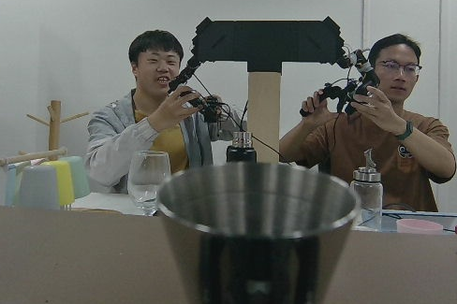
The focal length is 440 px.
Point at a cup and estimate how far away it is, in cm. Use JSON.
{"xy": [275, 256], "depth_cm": 20.9}
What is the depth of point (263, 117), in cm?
126.0
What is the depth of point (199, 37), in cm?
130.2
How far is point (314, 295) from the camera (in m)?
0.232
